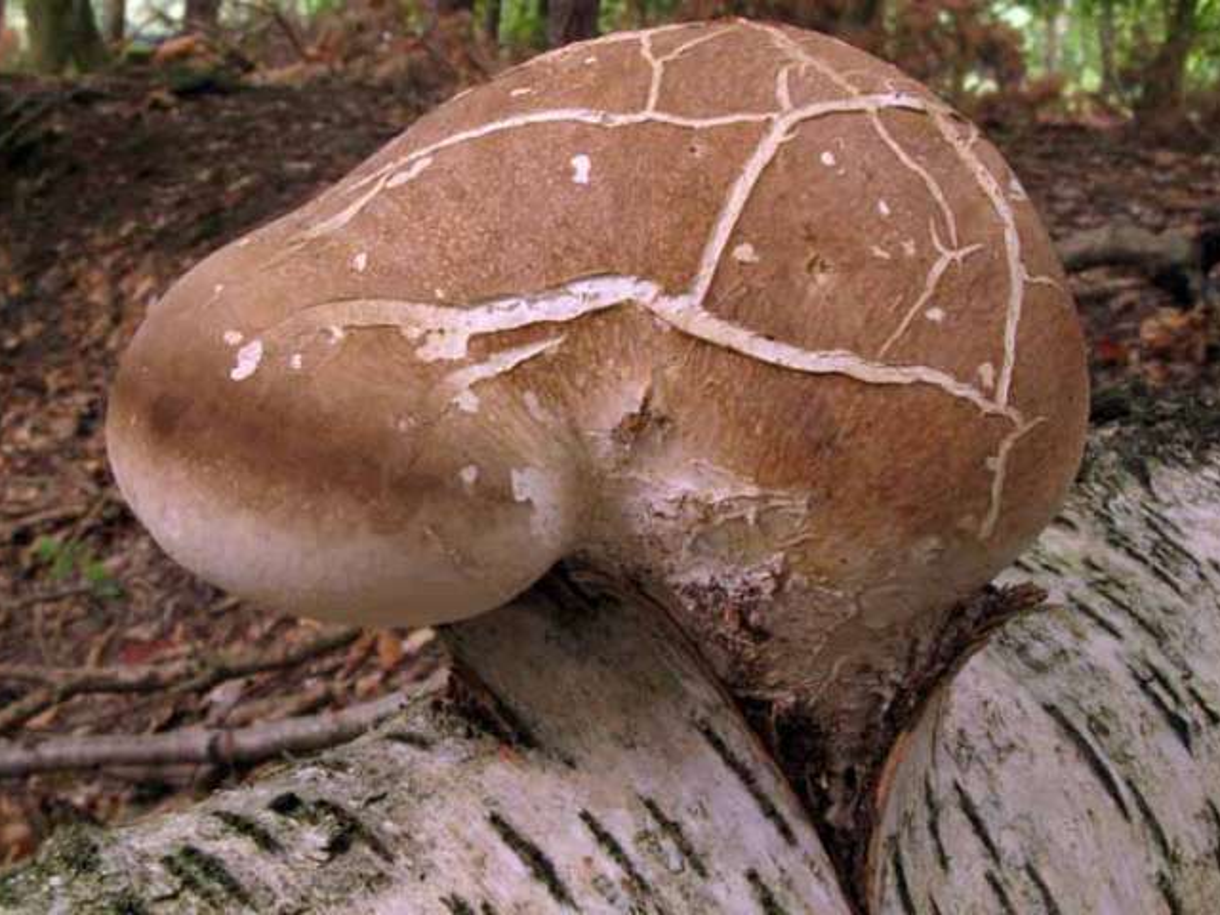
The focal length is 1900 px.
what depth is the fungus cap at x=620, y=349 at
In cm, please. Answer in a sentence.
The range from the camera to the fungus cap at x=620, y=349 is 29.7 centimetres.
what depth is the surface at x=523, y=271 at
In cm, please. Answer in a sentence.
The range from the camera to the surface at x=523, y=271 is 29.3 centimetres.
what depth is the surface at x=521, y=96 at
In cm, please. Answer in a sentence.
The range from the camera to the surface at x=521, y=96 is 31.1 centimetres.
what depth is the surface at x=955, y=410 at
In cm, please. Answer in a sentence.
The range from the camera to the surface at x=955, y=410 is 29.7 centimetres.
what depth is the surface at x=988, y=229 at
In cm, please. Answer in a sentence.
The range from the camera to the surface at x=988, y=229 is 30.6 centimetres.
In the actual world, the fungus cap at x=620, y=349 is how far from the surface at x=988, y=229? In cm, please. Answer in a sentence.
The direct distance between the fungus cap at x=620, y=349 and the surface at x=988, y=229 works out to 6.3 centimetres.
